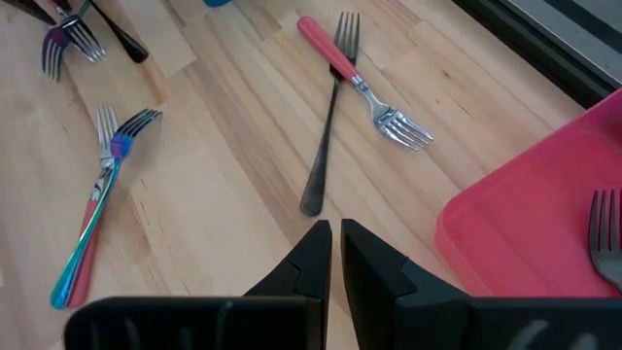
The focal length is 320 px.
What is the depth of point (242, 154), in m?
0.305
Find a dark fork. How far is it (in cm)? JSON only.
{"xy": [605, 252], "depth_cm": 23.2}
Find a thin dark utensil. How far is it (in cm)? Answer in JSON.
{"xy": [137, 52], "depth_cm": 36.4}
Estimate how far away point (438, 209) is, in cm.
26.3
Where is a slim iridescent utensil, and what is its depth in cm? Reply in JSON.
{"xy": [126, 134], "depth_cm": 30.5}
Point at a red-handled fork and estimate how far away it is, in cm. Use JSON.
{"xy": [394, 124], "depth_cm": 29.1}
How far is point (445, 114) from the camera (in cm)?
28.8
